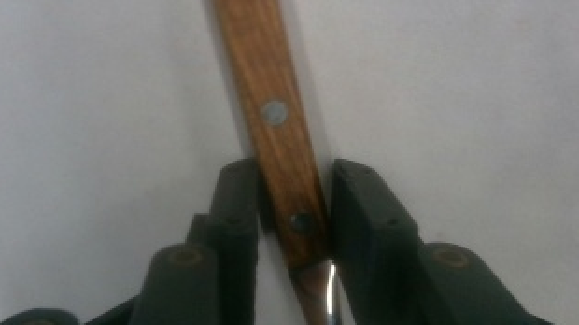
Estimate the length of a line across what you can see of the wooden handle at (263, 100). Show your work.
Actual span ≈ 1.2 cm
Edges: (242, 106), (298, 91)
Span in the image = √((298 - 242)² + (106 - 91)²) = 58 px
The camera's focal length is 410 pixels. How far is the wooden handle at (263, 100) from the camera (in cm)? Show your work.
Depth = focal length × actual span / span in the image = 410 × 1.2 / 58 = 8.5 cm
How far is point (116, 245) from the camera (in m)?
0.11
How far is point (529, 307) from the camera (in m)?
0.12
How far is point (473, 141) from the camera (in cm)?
10.9
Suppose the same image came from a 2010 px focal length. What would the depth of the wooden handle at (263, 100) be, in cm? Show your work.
Depth = focal length × actual span / span in the image = 2010 × 1.2 / 58 = 41.6 cm
